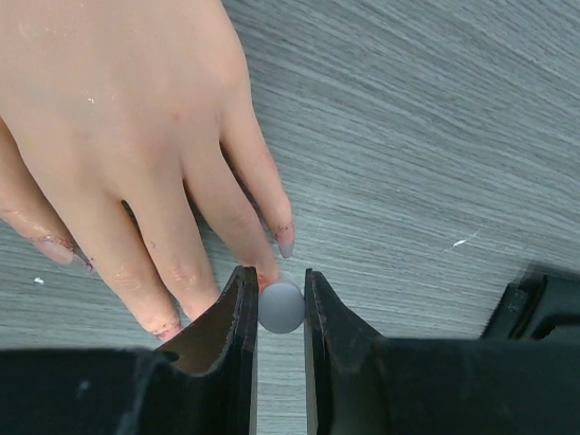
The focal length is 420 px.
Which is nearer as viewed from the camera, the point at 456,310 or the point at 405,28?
the point at 405,28

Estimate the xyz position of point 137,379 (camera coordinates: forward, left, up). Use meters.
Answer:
(0.033, 0.012, -0.013)

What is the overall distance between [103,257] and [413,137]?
134 millimetres

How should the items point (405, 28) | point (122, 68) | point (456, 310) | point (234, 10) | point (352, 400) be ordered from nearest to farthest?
point (352, 400), point (122, 68), point (234, 10), point (405, 28), point (456, 310)

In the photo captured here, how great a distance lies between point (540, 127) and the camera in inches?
8.03

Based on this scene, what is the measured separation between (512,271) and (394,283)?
0.254ft

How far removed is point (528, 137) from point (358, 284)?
11.1 centimetres

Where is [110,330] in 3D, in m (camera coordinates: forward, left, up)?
(0.169, 0.074, -0.046)

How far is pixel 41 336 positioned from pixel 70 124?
0.10 meters

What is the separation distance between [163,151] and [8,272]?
0.271ft

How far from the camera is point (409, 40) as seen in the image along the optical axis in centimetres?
16.8

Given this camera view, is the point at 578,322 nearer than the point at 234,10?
No

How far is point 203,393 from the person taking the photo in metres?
0.05

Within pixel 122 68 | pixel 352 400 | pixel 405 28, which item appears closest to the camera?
pixel 352 400

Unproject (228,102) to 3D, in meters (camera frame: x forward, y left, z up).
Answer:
(0.124, 0.018, 0.034)

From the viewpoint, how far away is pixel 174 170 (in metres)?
0.12

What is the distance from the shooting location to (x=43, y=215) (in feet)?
0.43

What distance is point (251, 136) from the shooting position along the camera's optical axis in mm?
135

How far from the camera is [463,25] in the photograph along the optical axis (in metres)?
0.17

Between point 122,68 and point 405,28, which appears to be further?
point 405,28

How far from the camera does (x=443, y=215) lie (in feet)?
0.67

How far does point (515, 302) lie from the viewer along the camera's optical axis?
9.16 inches

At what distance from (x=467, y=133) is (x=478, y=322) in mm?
113
